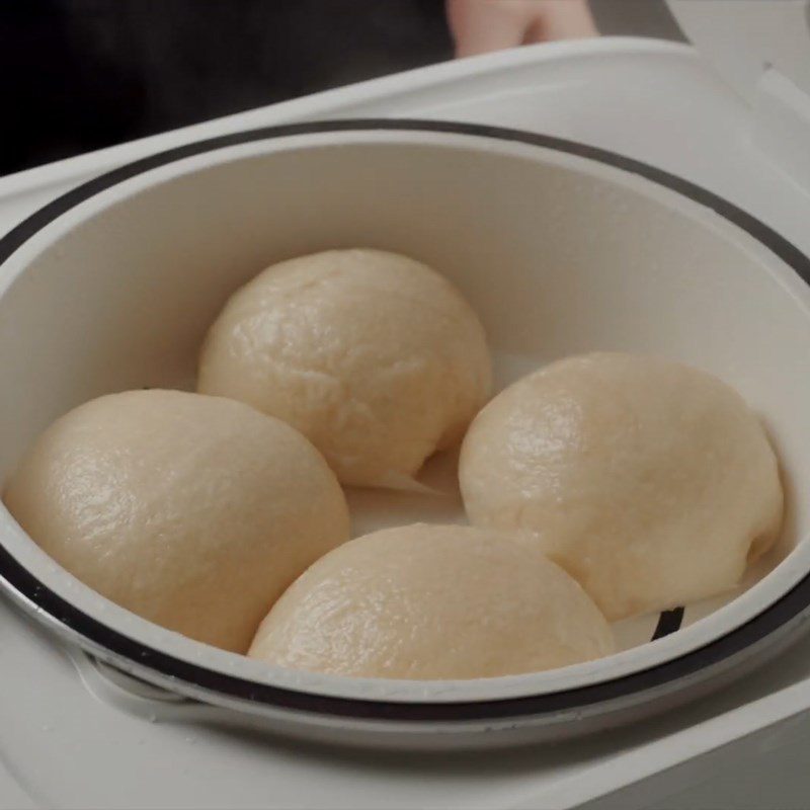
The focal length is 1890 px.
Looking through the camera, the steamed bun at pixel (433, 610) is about 45 centimetres away.
